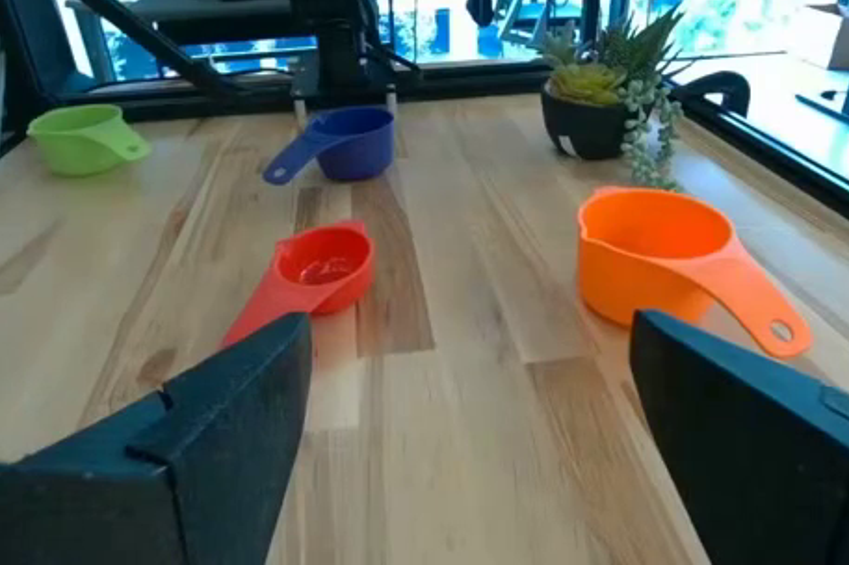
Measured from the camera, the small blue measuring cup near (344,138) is 504 millimeters away.
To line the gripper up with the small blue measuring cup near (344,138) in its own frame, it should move 74 millimeters to the left and 48 millimeters down.
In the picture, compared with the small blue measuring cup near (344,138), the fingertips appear lower.
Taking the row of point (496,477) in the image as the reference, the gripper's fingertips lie above it.
